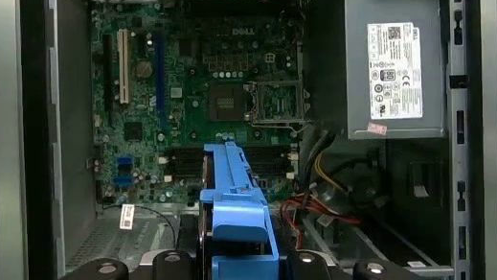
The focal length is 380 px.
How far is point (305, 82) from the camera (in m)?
0.437
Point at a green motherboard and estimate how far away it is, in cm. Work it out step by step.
Position in the image: (188, 78)
Endpoints: (93, 104), (304, 99)
Apparent span = sqrt((304 - 93)^2 + (104 - 99)^2) = 211 px
Actual span ≈ 24.5 cm
Distance from the camera = focal length * actual span / apparent span = 380 * 24.5 / 211 = 44.1 cm
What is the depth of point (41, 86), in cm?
29.4
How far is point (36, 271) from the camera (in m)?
0.294
